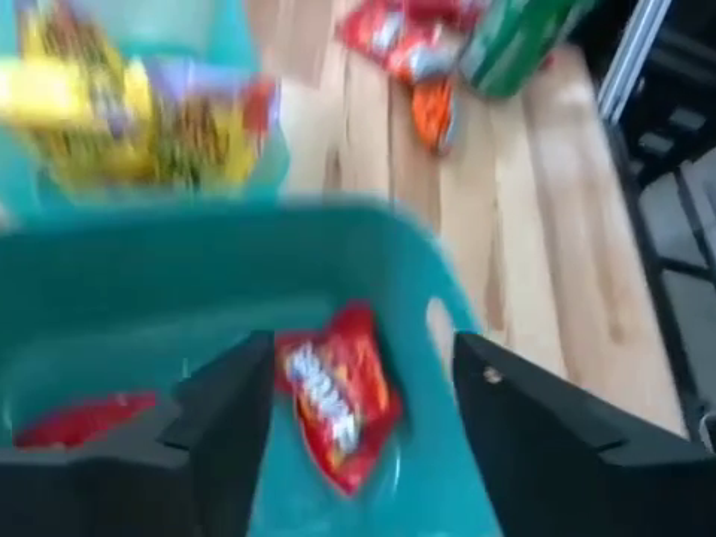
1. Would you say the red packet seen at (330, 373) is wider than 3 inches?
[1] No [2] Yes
[1] No
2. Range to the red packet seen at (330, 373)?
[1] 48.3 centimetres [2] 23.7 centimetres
[2] 23.7 centimetres
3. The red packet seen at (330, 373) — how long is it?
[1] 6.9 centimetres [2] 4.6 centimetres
[1] 6.9 centimetres
